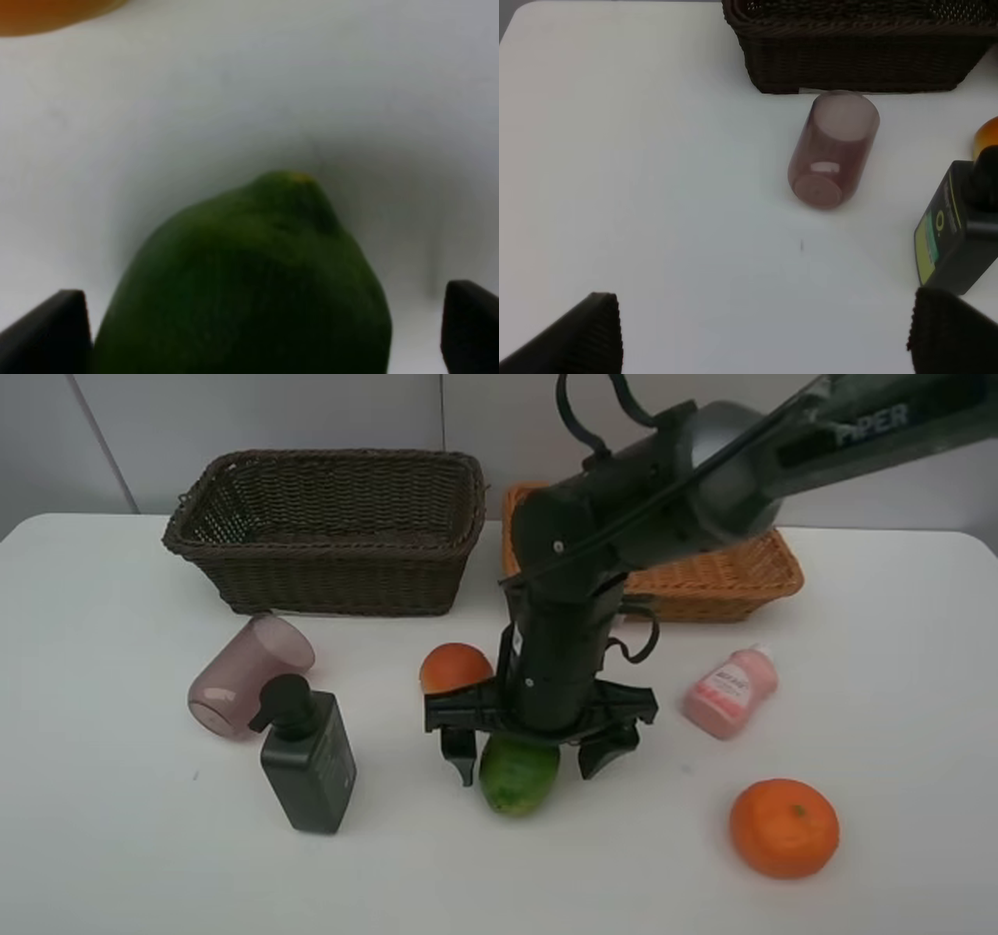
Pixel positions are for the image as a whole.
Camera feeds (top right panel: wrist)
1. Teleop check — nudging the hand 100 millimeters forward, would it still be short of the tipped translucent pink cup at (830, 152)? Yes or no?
Yes.
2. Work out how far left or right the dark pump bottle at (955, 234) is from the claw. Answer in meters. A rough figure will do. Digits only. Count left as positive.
-0.14
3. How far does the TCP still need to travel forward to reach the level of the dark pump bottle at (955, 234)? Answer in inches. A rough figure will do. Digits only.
6
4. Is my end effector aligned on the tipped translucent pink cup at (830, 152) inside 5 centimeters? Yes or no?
No.
